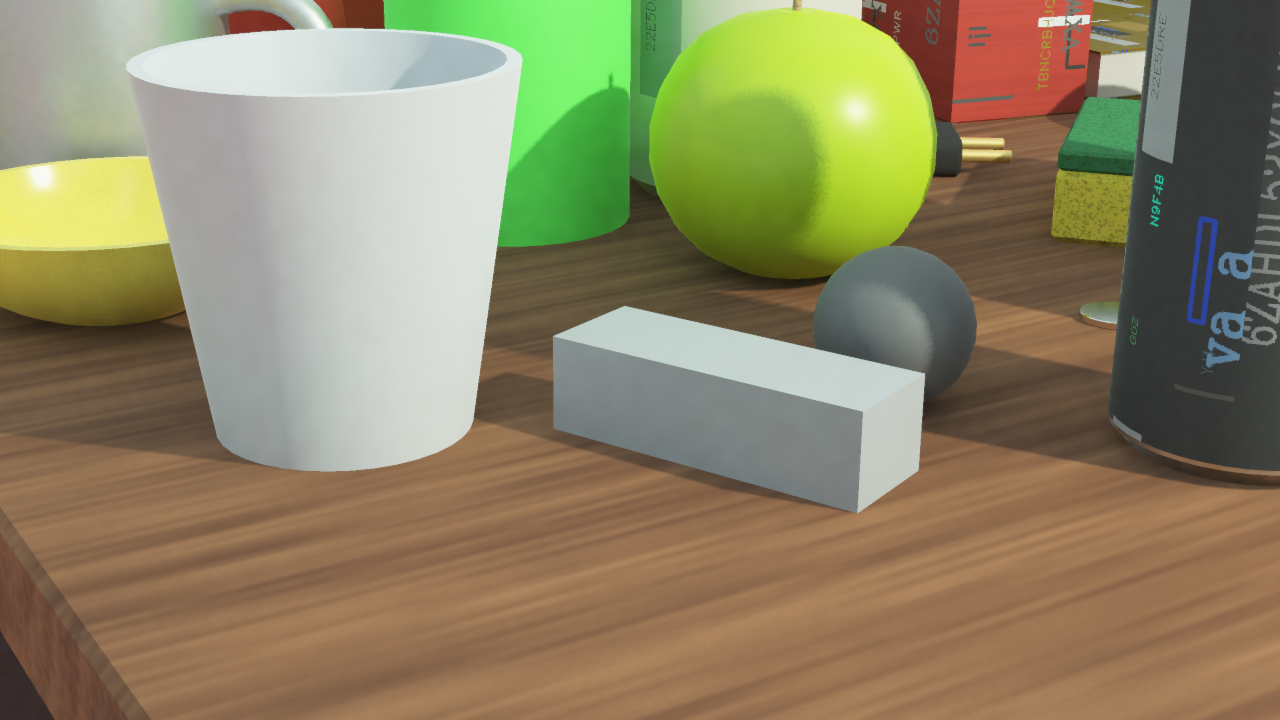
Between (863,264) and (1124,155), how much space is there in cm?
16.1

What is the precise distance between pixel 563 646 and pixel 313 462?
0.088 metres

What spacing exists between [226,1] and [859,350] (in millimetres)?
240

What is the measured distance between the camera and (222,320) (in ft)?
1.122

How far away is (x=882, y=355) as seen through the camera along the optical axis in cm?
36.8

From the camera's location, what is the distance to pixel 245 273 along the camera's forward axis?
333 mm

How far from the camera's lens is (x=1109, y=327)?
1.444 ft

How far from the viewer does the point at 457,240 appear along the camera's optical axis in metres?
0.342

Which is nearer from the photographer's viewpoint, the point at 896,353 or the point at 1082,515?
the point at 1082,515

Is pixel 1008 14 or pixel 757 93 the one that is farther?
pixel 1008 14

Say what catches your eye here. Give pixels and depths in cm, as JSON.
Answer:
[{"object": "ball", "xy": [899, 315], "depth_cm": 36.7}, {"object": "cup", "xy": [333, 231], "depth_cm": 32.7}]

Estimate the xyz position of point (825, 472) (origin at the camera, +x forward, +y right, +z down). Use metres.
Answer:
(0.336, 0.036, 0.022)

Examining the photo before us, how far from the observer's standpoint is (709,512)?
13.16 inches

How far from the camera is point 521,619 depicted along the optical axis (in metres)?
0.293

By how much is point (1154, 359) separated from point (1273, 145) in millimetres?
50

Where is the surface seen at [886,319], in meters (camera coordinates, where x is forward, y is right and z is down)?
(0.367, 0.052, -0.008)

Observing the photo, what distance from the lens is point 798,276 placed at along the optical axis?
468mm

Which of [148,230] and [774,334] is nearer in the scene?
[774,334]
